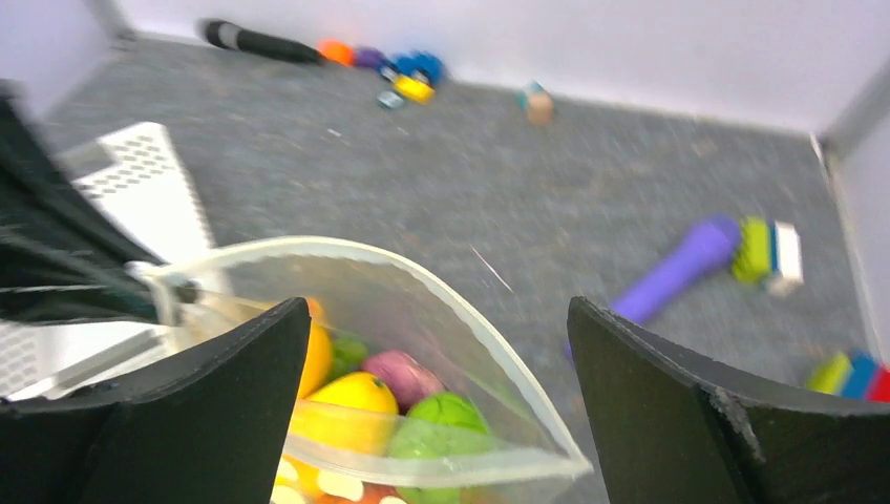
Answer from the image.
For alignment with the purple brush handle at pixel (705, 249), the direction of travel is right.
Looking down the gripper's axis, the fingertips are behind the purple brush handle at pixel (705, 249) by 21.2 cm.
